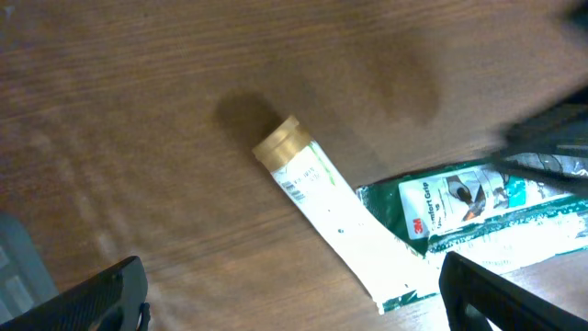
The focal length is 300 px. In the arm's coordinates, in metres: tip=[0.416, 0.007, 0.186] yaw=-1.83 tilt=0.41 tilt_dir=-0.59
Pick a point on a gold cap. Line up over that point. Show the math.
Gold cap: pixel (288, 139)
Where the gripper would land: (265, 186)
Error right in the picture ≈ 0.016 m
Error up in the picture ≈ 0.045 m
Picture right, in the arm's axes = (cos(yaw), sin(yaw)) = (cos(-1.83), sin(-1.83)) = (-0.256, -0.967)
Picture up, in the arm's axes = (-sin(yaw), cos(yaw)) = (0.967, -0.256)
Move = error right × picture right + error up × picture up = 0.016 × (-0.256, -0.967) + 0.045 × (0.967, -0.256) = (0.039, -0.027) m
Goal = tip + move = (0.416, 0.007) + (0.039, -0.027) = (0.455, -0.020) m
Length of the move = √(0.039² + (-0.027)²) = 0.047 m
Lined up before the move (within 0.02 m)? 0.047 ≥ 0.02, so no
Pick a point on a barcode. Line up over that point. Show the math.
Barcode: pixel (295, 193)
Where the gripper would land: (265, 186)
Error right in the picture ≈ 0.023 m
Error up in the picture ≈ -0.001 m
Picture right, in the arm's axes = (cos(yaw), sin(yaw)) = (cos(-1.83), sin(-1.83)) = (-0.256, -0.967)
Picture up, in the arm's axes = (-sin(yaw), cos(yaw)) = (0.967, -0.256)
Move = error right × picture right + error up × picture up = 0.023 × (-0.256, -0.967) + (-0.001) × (0.967, -0.256) = (-0.007, -0.022) m
Goal = tip + move = (0.416, 0.007) + (-0.007, -0.022) = (0.409, -0.015) m
Length of the move = √((-0.007)² + (-0.022)²) = 0.023 m
Lined up before the move (within 0.02 m)? 0.023 ≥ 0.02, so no
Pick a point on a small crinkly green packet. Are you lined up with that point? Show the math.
Small crinkly green packet: pixel (472, 211)
Where the gripper would land: (265, 186)
Error right in the picture ≈ 0.218 m
Error up in the picture ≈ -0.027 m
Picture right, in the arm's axes = (cos(yaw), sin(yaw)) = (cos(-1.83), sin(-1.83)) = (-0.256, -0.967)
Picture up, in the arm's axes = (-sin(yaw), cos(yaw)) = (0.967, -0.256)
Move = error right × picture right + error up × picture up = 0.218 × (-0.256, -0.967) + (-0.027) × (0.967, -0.256) = (-0.082, -0.204) m
Goal = tip + move = (0.416, 0.007) + (-0.082, -0.204) = (0.334, -0.197) m
Length of the move = √((-0.082)² + (-0.204)²) = 0.220 m
Lined up (within 0.02 m)? 0.220 ≥ 0.02, so no
